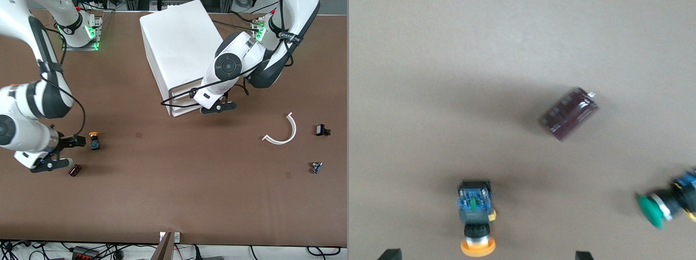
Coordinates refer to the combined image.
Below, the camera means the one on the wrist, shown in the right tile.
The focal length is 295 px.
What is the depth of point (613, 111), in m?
0.31
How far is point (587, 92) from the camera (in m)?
0.31
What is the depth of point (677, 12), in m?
0.28
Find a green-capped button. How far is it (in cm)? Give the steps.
Location: (678, 199)
Opposite edges: (673, 179), (692, 221)
Size in the image = √((692 - 673)² + (221 - 179)²) = 46 px
True size ≈ 4.8 cm
Distance from the camera = focal length · true size / size in the image = 295 · 4.8 / 46 = 30.8 cm
